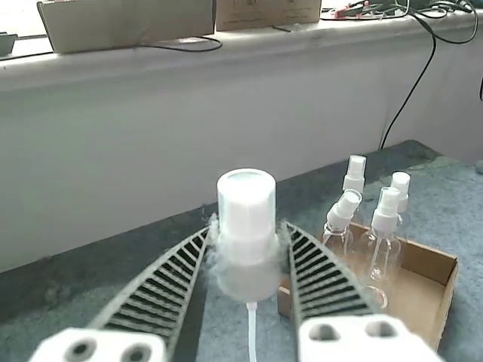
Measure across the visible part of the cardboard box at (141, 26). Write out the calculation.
Real size ~ 17.8 cm
Edges: (44, 26), (213, 26)
Apparent size = 213 - 44 = 169 px
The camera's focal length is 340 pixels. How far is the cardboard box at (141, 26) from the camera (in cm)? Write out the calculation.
Distance = focal length * real size / apparent size = 340 * 17.8 / 169 = 35.8 cm
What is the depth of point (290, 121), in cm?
58.3
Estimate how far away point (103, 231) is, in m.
0.510
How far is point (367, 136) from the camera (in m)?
0.693
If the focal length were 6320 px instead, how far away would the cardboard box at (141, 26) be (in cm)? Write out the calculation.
Distance = focal length * real size / apparent size = 6320 * 17.8 / 169 = 665.7 cm
